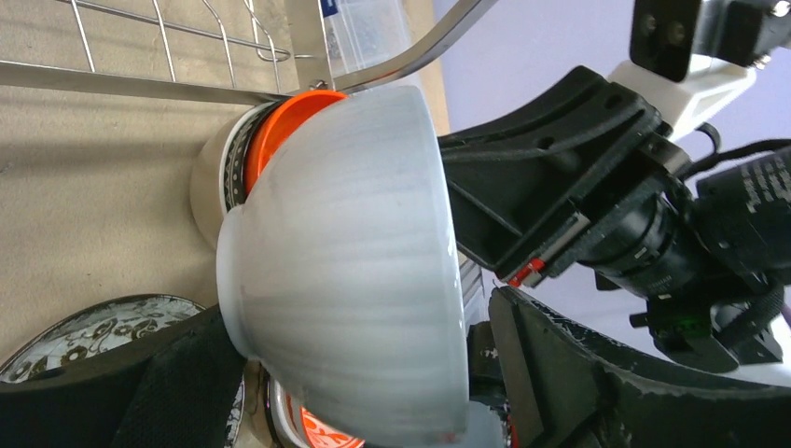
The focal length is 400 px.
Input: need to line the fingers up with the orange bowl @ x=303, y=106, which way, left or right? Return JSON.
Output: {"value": "left"}
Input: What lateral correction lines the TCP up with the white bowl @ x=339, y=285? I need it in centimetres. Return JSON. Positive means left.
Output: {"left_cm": 0.6}
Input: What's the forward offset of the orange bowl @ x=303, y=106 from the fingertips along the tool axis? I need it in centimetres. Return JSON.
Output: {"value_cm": 12.6}
